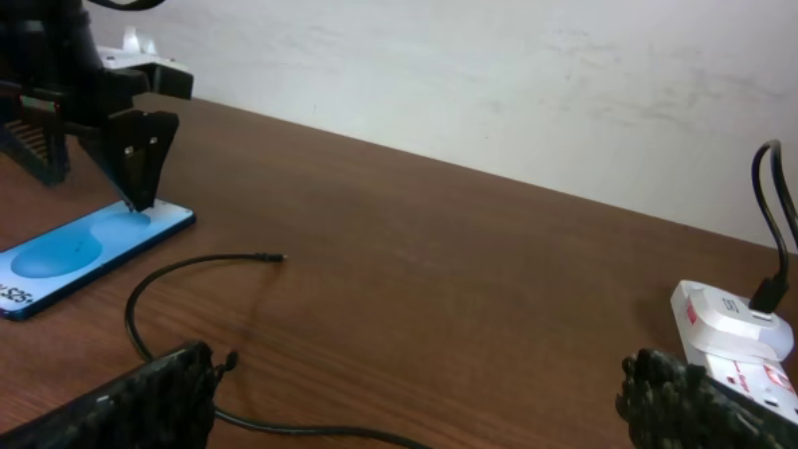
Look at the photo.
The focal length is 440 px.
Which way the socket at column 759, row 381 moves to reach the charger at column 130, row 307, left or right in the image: left.
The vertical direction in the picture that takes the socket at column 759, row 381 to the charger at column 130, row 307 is up.
